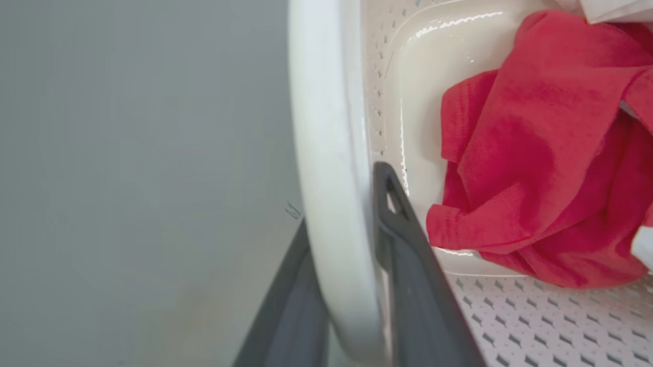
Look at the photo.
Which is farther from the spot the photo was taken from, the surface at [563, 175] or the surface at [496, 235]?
surface at [496, 235]
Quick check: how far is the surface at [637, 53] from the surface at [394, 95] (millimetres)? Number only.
120
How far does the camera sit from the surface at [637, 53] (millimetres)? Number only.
133
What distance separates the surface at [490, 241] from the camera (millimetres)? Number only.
146
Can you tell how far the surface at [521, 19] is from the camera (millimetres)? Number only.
166
